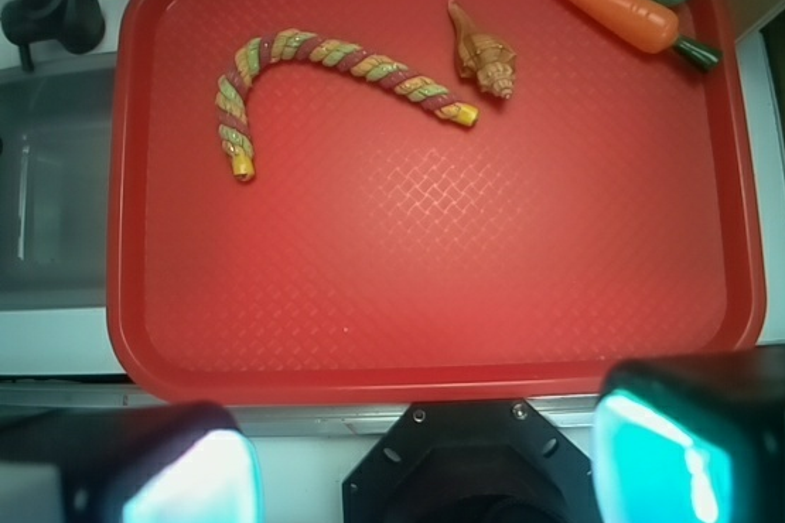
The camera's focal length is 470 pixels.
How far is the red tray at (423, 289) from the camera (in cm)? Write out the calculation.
Real size: about 40.2 cm
Edges: (110, 176), (749, 161)
Size in the image = sqrt((749 - 110)^2 + (176 - 161)^2) = 639 px
Distance = focal length * real size / size in the image = 470 * 40.2 / 639 = 29.6 cm
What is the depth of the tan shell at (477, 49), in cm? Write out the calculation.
Real size: about 2.8 cm
Edges: (460, 71), (491, 34)
Size in the image = sqrt((491 - 460)^2 + (71 - 34)^2) = 48 px
Distance = focal length * real size / size in the image = 470 * 2.8 / 48 = 27.4 cm
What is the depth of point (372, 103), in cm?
29.9
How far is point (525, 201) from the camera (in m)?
0.296
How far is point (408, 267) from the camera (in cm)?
29.1
